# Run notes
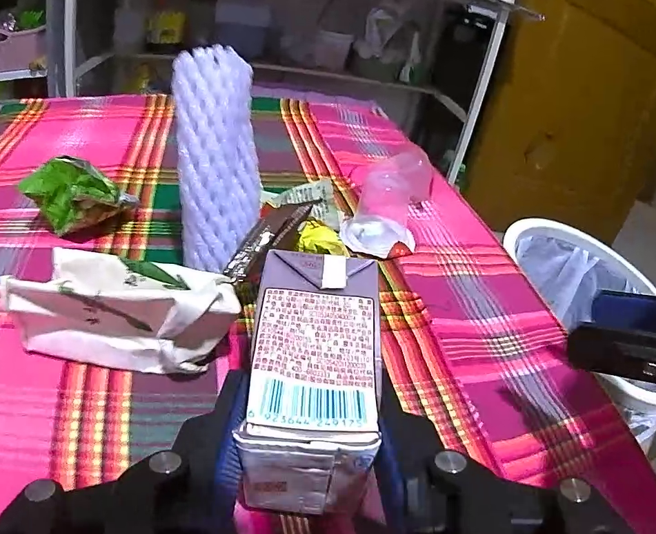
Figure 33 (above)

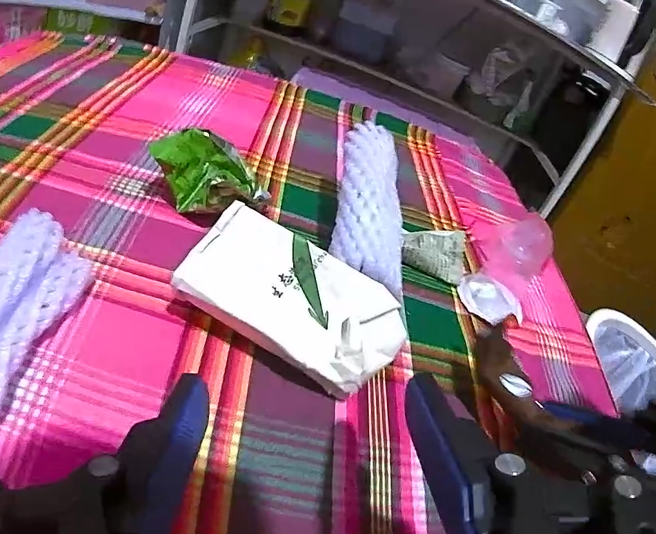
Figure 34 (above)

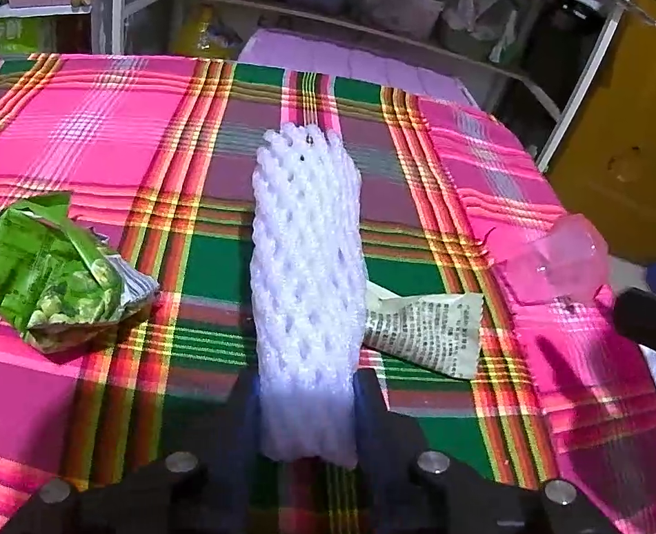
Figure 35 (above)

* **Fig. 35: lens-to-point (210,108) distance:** 0.252 metres
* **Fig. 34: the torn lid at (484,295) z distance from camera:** 0.259 metres
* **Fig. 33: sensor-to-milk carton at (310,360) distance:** 0.108 metres
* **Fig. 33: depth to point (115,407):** 0.144 metres
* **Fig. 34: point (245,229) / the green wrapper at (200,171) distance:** 0.077 metres
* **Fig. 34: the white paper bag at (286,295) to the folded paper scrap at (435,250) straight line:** 0.126 metres
